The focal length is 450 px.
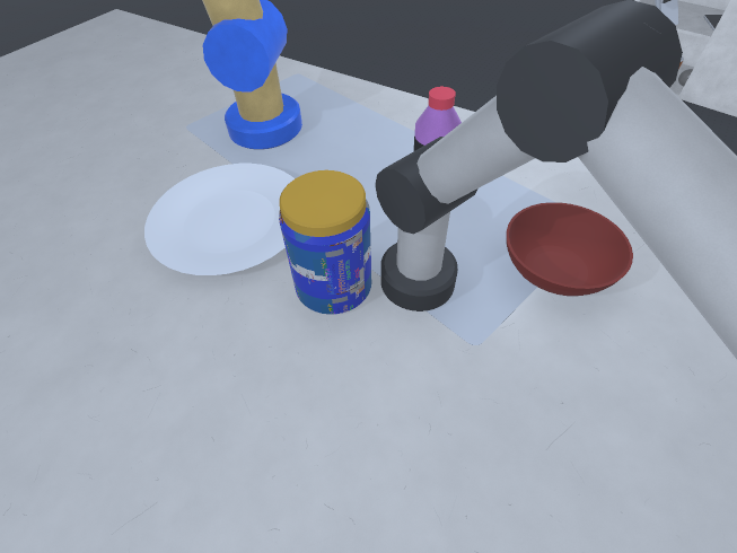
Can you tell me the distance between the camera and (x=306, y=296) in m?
0.467

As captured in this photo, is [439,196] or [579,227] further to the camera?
[579,227]

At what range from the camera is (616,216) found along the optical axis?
573 millimetres

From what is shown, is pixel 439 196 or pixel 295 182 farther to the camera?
pixel 295 182

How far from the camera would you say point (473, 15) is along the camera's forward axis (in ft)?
8.034

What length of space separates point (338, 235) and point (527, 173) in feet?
1.175

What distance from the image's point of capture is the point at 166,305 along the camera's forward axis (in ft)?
1.635

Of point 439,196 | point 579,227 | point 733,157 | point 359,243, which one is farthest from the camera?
point 579,227

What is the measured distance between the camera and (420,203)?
1.195 feet

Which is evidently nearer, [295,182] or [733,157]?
[733,157]

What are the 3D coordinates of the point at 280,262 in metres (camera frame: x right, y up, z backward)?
(-0.107, 0.017, -0.536)

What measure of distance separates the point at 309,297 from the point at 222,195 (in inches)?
9.57

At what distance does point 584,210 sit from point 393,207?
0.250 m

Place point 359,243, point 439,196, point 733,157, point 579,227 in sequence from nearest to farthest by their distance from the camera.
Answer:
point 733,157 < point 439,196 < point 359,243 < point 579,227

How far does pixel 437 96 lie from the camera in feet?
1.669

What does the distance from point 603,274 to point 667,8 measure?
31.9cm

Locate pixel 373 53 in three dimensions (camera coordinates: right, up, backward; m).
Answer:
(0.020, 1.111, -2.197)

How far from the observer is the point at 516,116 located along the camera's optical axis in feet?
0.821

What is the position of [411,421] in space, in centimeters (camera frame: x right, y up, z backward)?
(3.8, -13.1, -41.2)

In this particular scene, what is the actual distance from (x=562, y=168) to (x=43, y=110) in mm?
894

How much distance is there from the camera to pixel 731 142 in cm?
165.4

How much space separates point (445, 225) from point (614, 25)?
21.7 cm

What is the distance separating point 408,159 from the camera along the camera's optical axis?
37.7cm
